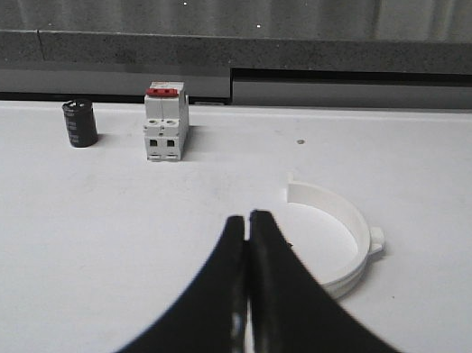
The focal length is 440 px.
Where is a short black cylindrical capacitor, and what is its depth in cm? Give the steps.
Pixel: (78, 110)
Opposite edges: (75, 99), (85, 146)
Apparent span = √((85 − 75)² + (146 − 99)²) = 48 px
True span ≈ 5.2 cm
Distance from the camera = focal length × true span ÷ apparent span = 440 × 5.2 ÷ 48 = 47.7 cm
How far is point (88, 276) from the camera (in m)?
0.331
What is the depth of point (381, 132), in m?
0.529
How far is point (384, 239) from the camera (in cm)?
37.1
